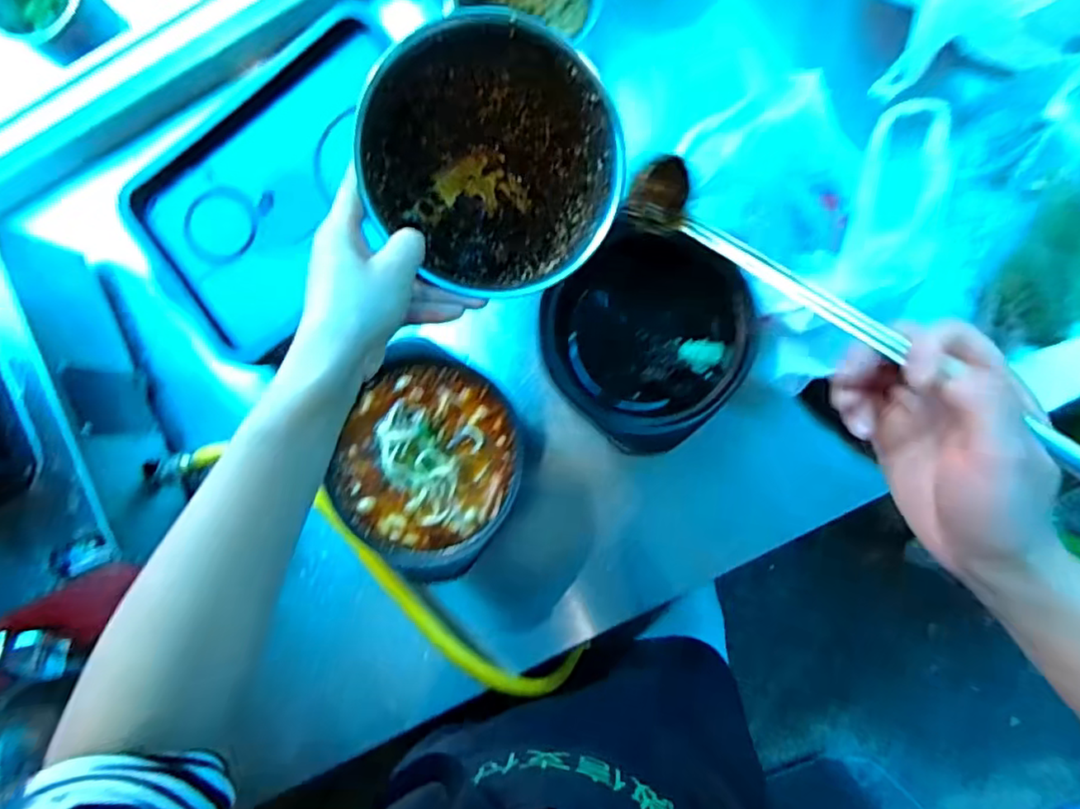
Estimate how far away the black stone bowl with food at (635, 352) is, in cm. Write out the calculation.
Edges: (577, 410), (727, 261)
Actual size ≈ 19.5 cm
Apparent size = √((727 - 577)² + (410 - 261)²) = 211 px
Focal length ≈ 620 px
Distance = focal length × actual size / apparent size = 620 × 19.5 / 211 = 57.3 cm
